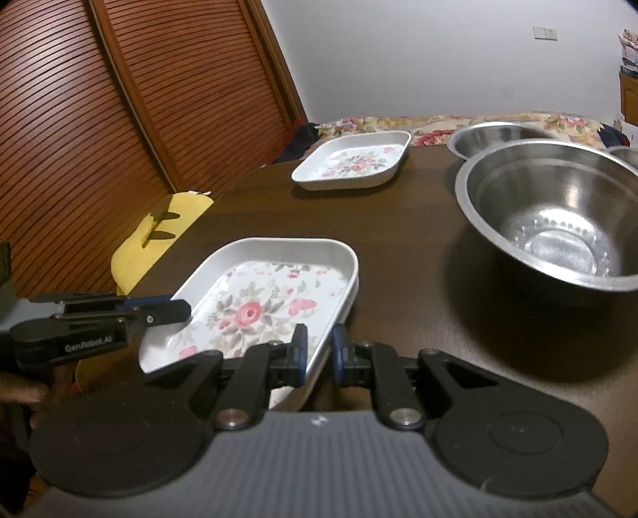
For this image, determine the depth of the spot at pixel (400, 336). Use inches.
6.8 in.
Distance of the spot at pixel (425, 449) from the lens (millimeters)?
46 mm.
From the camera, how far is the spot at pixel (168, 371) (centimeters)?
7.3 cm.
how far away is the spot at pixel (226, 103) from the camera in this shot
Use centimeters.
96.9 cm.
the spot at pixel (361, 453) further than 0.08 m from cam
No.
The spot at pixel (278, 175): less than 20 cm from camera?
No.
